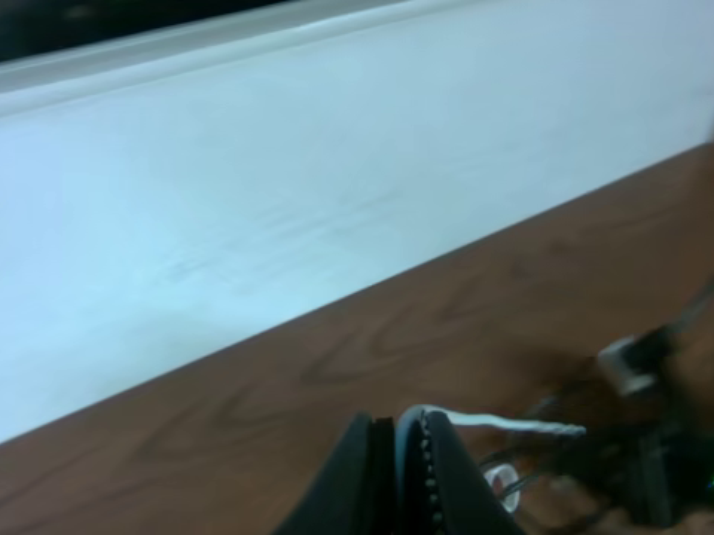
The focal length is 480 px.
The point at [326, 306] lies at roughly 69.7 centimetres from the camera.
The z-distance from the camera to the point at [451, 58] is 55.2 centimetres.
The distance from the point at [451, 58] to the point at [67, 511] is 64.6 centimetres.
The depth of the point at [618, 67] exceeds that of the point at [67, 511] by 14.2 centimetres.
The camera is separated from the point at [439, 242] by 72.8 centimetres.
The camera depth at the point at [350, 253] is 66.2 centimetres.
The point at [34, 177] has a depth from the camera of 44.9 centimetres.
